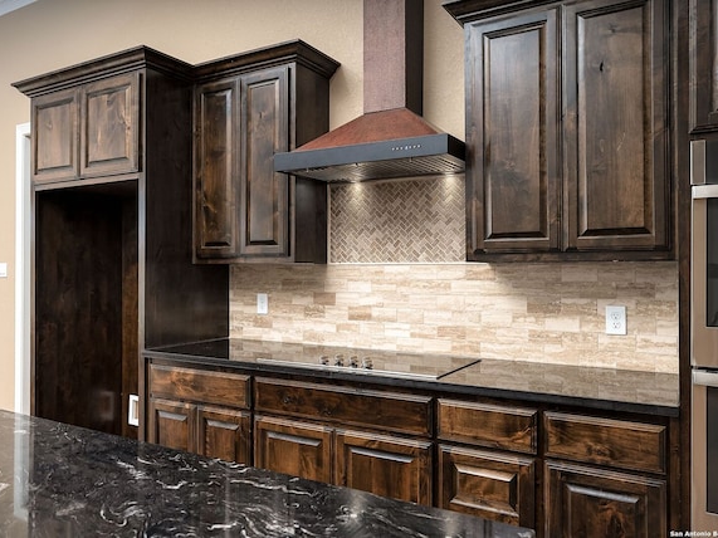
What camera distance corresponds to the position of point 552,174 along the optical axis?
2.39 meters

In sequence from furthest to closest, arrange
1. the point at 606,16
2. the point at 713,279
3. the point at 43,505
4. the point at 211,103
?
the point at 211,103, the point at 606,16, the point at 713,279, the point at 43,505

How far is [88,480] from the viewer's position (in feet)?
3.76

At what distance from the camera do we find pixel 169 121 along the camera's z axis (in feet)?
11.1

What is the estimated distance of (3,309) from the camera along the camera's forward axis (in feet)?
15.8

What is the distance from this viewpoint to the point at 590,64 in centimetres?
231

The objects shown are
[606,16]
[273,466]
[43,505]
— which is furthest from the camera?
[273,466]

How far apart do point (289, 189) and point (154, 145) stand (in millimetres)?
810

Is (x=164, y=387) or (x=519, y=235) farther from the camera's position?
(x=164, y=387)

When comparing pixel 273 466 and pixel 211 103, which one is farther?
pixel 211 103

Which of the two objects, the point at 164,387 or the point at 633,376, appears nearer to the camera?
the point at 633,376

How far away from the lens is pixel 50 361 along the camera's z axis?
3.78m

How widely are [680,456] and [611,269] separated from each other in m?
0.93

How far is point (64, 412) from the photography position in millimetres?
3895

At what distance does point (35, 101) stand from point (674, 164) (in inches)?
141

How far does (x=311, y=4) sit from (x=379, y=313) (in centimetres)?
186

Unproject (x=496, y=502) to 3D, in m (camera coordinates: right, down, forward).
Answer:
(0.51, 0.86, 2.17)

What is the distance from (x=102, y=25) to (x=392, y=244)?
295 cm

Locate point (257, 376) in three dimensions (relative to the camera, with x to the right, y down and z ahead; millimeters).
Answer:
(-478, 505, 2788)

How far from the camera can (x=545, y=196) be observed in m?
2.42

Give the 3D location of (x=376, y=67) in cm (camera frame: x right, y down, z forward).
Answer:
(9, -102, 299)

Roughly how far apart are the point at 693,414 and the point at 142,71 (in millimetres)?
3055

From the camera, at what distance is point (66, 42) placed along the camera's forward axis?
15.1 feet
